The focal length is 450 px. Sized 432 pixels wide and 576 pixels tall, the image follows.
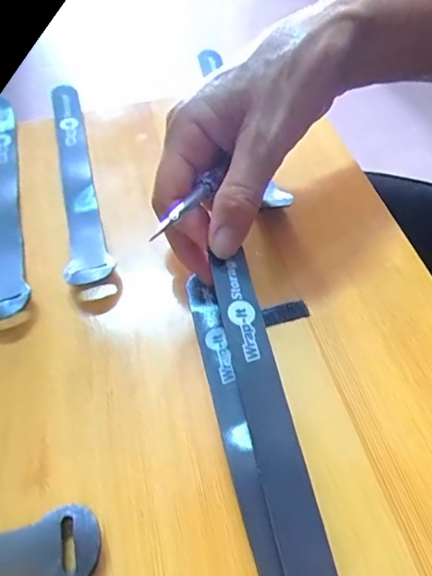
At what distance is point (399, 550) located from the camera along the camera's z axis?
0.600 ft

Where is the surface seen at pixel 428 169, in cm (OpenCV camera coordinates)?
(52.4, -29.2, 111.8)

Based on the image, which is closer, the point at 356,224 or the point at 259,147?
the point at 259,147

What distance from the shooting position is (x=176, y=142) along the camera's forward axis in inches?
8.36

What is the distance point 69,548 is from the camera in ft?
0.573

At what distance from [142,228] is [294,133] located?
149 mm

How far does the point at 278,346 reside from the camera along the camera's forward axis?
0.231 meters

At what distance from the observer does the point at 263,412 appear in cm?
20.6

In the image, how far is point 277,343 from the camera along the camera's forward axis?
0.231m

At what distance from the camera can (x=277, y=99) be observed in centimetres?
20.3

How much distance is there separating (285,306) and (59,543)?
14.7cm

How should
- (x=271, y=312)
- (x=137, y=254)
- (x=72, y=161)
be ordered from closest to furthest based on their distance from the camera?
1. (x=271, y=312)
2. (x=72, y=161)
3. (x=137, y=254)

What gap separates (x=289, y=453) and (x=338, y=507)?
0.097 feet

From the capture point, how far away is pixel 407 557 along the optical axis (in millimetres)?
181

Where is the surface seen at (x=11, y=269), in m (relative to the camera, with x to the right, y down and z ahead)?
(-0.114, -0.010, 0.254)

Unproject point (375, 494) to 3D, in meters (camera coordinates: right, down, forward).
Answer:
(0.069, 0.089, 0.196)

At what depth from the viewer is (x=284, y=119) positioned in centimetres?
20.5

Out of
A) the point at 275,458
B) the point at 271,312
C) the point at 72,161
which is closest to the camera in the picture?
the point at 275,458

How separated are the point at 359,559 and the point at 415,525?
0.028 m

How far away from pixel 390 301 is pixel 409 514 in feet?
0.332

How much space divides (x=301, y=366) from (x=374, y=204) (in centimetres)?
19.3

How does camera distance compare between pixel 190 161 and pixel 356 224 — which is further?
pixel 356 224
